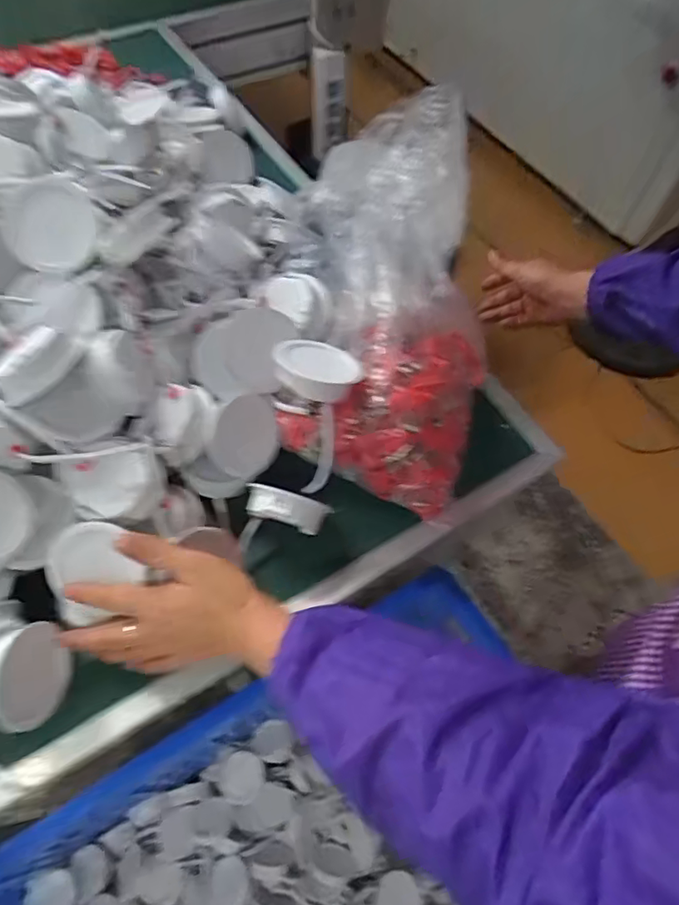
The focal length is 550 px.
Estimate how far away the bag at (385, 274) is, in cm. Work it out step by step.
Endpoints: (390, 107), (426, 518)
Real size ≈ 38.4 cm
Size in pixels = √((426 - 390)² + (518 - 107)²) = 413 px
Depth = focal length × real size / size in pixels = 550 × 38.4 / 413 = 51.1 cm
